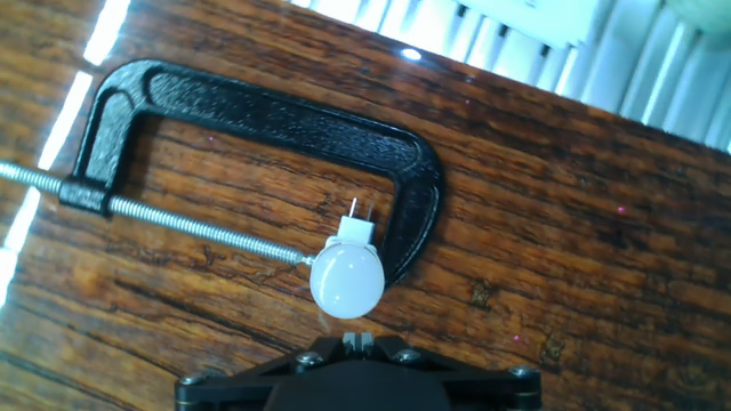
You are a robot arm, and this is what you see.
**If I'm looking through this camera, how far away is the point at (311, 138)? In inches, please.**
That's 16.8 inches.

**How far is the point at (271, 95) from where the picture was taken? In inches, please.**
Estimated at 16.7 inches.

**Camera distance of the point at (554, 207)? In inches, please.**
The depth is 17.5 inches.

